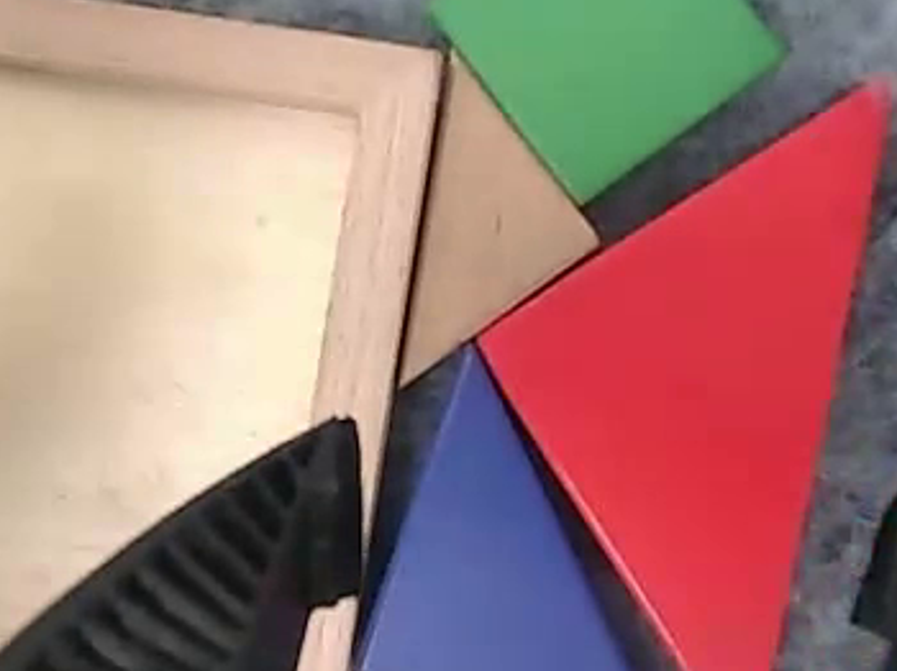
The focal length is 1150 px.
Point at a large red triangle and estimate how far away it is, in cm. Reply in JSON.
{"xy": [703, 405], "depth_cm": 15.8}
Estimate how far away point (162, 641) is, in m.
0.09
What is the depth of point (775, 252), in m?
0.16
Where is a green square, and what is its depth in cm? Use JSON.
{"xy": [606, 29], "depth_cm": 16.1}
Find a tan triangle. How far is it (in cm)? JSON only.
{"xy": [485, 211], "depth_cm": 16.5}
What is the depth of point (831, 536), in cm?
16.5
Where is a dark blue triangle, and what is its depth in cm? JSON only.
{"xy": [498, 587], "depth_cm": 15.9}
